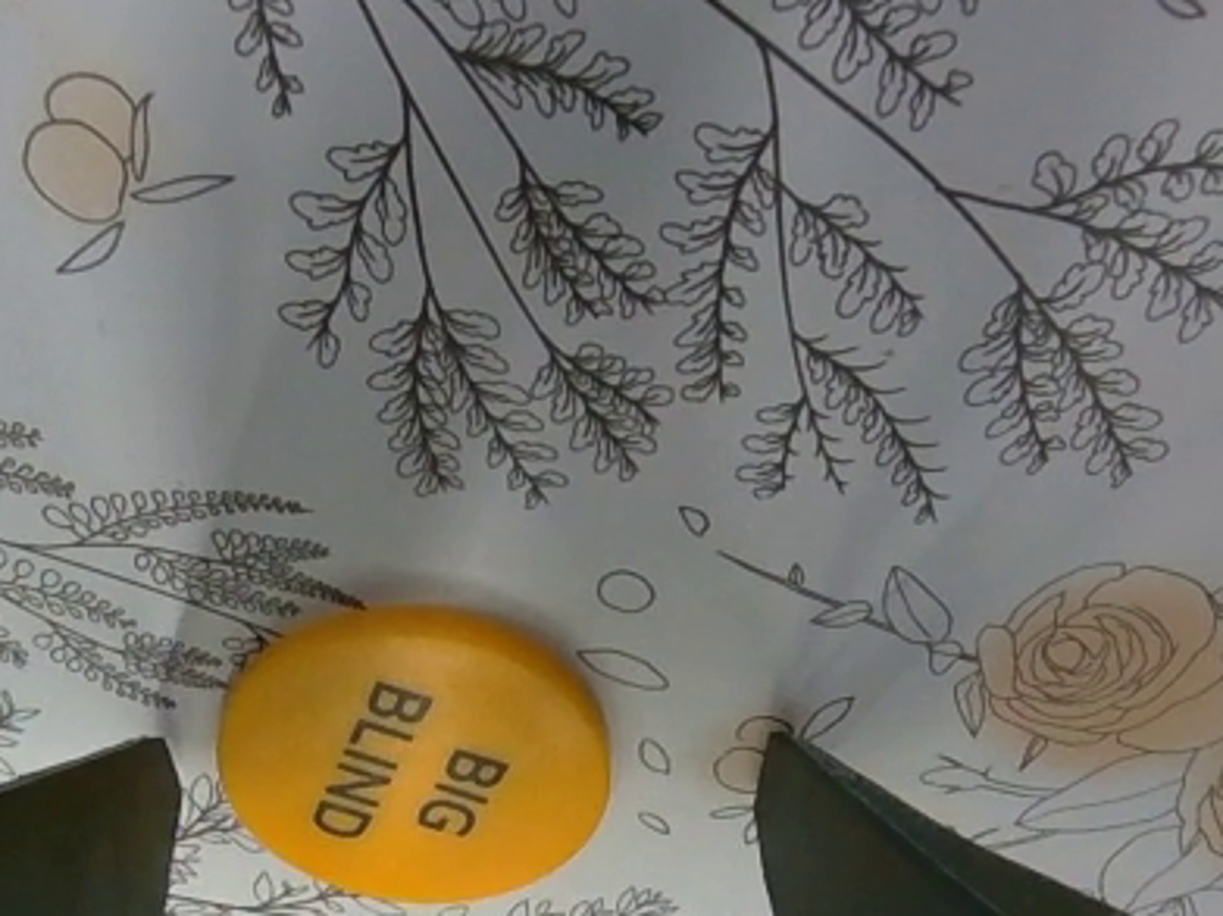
Would you mind estimating how wide the yellow disc is? Report lengths in inches.

1.9 inches

Find the distance between the yellow disc and the camera. Report lengths in inches.

5.8 inches

